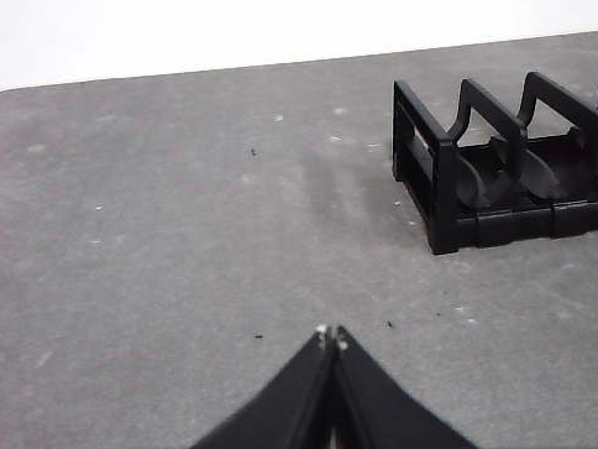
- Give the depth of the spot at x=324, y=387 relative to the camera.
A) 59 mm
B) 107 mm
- B
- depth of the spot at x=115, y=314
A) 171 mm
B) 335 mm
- B
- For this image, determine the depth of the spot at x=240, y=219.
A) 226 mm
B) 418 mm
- B
